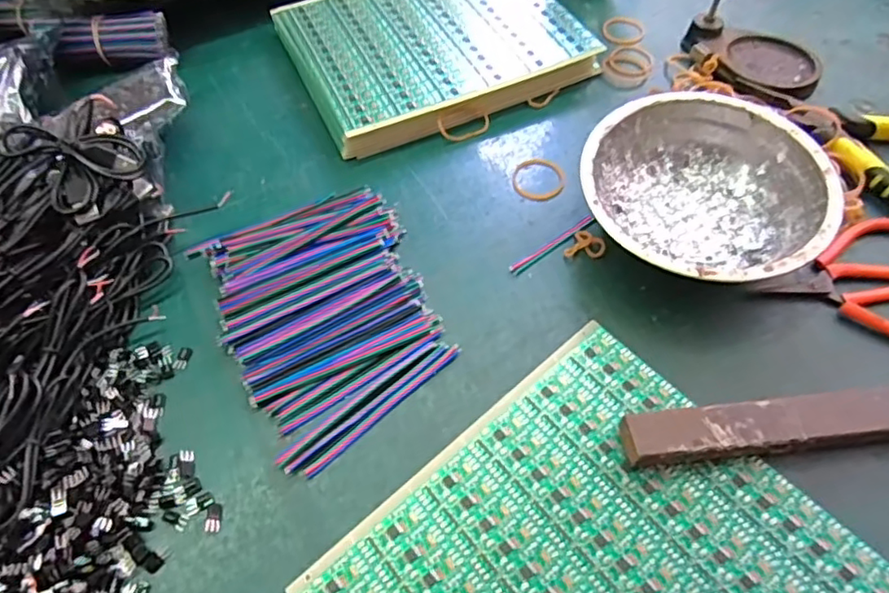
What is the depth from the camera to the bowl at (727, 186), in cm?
34.7
